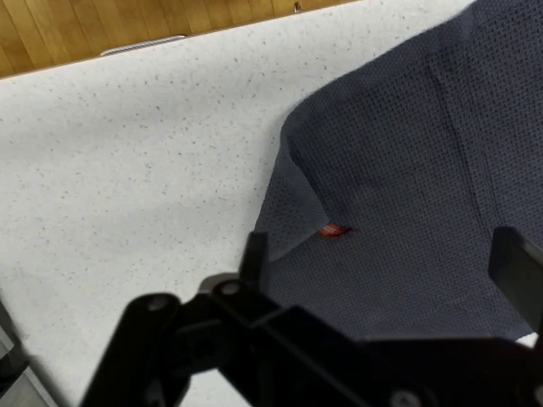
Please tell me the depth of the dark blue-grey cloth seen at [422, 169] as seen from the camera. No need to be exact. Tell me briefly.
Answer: Around 36 cm.
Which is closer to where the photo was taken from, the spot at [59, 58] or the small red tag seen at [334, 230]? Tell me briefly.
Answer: the small red tag seen at [334, 230]
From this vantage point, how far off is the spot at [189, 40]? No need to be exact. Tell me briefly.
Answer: It's about 33 cm away.
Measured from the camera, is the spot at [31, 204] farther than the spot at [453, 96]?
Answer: Yes.
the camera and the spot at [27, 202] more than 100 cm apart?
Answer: No.
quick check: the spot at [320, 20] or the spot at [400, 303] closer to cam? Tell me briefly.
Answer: Looks like the spot at [320, 20].
